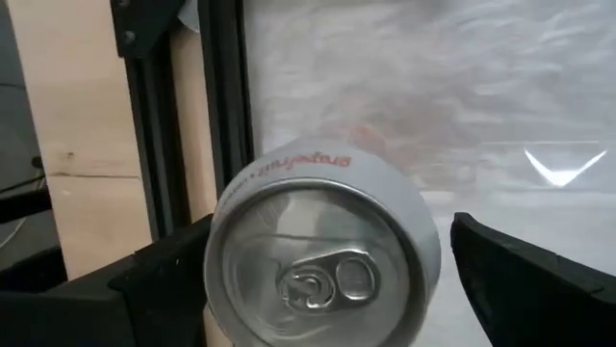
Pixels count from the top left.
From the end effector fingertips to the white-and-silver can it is 1.3 inches.
